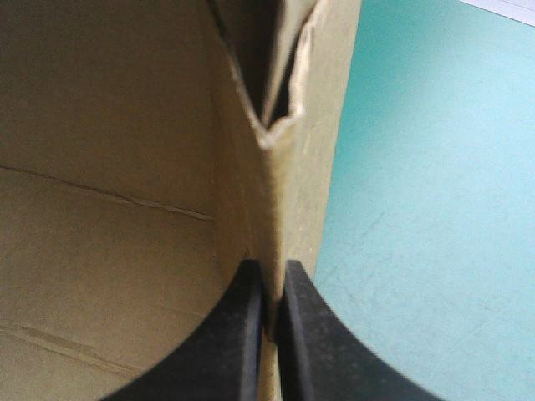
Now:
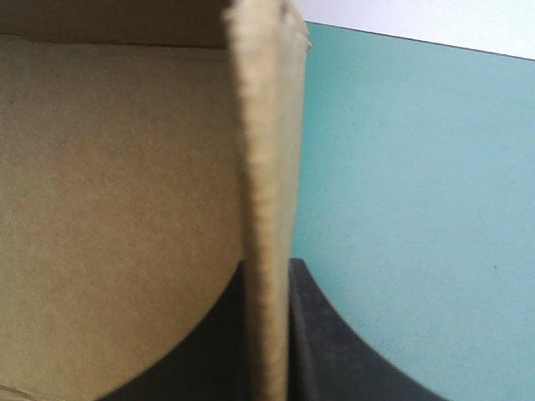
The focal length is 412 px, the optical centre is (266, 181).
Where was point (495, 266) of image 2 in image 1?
out of view
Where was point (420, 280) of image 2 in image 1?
out of view
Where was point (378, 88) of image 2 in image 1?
[505, 56]
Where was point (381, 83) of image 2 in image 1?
[509, 53]
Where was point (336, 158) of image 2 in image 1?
[451, 101]
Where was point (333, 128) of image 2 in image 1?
[451, 75]
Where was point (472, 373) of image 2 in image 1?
out of view
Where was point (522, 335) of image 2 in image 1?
out of view
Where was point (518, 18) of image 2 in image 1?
out of view
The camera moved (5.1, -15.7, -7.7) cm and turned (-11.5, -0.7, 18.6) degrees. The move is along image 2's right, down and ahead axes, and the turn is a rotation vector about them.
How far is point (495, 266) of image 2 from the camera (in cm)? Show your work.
Same point in image 1: out of view, so can't triangulate
Estimated depth ≈ 34.0 cm
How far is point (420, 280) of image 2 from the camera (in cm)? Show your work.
Same point in image 1: out of view, so can't triangulate
Estimated depth ≈ 34.4 cm
